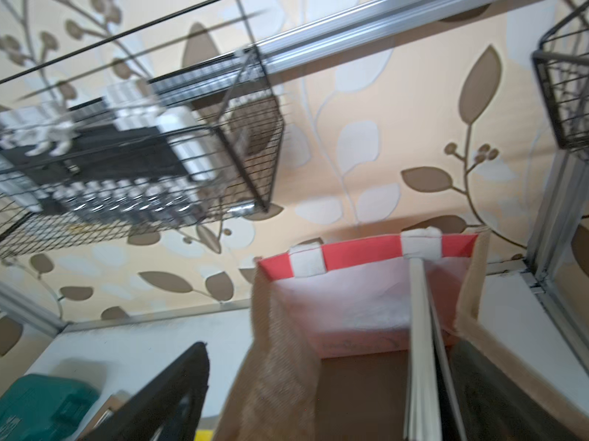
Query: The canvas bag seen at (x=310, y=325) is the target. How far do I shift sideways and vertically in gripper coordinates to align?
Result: left 24 millimeters, down 209 millimeters
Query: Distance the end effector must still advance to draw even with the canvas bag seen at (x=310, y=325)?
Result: 196 millimeters
